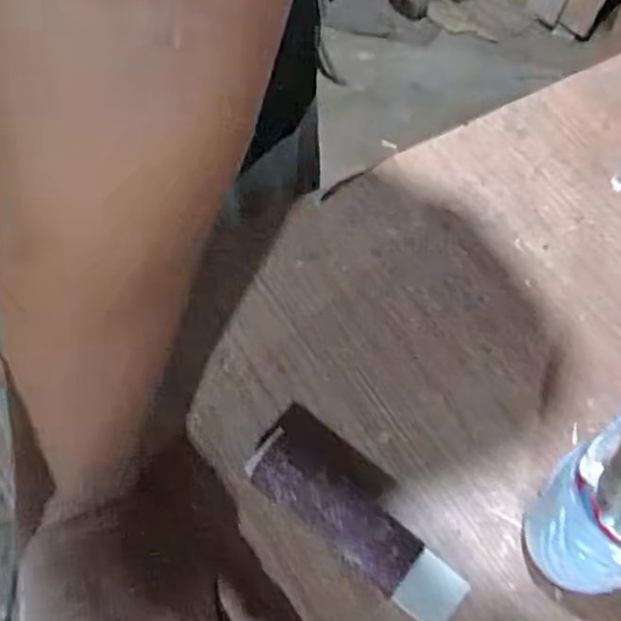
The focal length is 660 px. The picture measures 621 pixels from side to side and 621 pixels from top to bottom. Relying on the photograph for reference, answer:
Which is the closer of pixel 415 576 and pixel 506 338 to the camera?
pixel 415 576

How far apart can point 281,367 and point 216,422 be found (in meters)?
0.052

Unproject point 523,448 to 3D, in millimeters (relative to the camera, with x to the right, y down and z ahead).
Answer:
(127, 82, 383)

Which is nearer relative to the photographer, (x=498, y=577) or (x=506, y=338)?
(x=498, y=577)

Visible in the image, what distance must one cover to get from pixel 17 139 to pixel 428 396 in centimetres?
26.9

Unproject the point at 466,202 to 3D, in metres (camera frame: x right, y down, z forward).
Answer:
(0.113, -0.077, 0.477)

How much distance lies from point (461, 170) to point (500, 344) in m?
0.149

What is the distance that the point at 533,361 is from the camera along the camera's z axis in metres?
0.409

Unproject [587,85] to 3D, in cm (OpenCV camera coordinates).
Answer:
(22.5, -18.2, 53.8)

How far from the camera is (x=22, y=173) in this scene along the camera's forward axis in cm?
21.5

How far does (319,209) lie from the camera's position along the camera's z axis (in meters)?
0.472

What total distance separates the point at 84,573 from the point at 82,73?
205mm

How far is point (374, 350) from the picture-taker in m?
0.416

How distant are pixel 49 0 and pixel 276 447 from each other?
24.4 cm

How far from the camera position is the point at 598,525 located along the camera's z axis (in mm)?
269

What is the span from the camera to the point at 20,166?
21.4 centimetres

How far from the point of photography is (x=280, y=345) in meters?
0.418

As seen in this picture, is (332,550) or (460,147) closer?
(332,550)

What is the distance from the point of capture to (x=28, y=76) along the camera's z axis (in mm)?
203

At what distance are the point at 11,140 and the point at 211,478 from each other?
22.1cm

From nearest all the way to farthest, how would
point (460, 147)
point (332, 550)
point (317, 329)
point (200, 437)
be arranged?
point (332, 550) < point (200, 437) < point (317, 329) < point (460, 147)

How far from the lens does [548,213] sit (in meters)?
0.468

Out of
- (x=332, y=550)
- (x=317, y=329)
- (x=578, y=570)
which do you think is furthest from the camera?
(x=317, y=329)
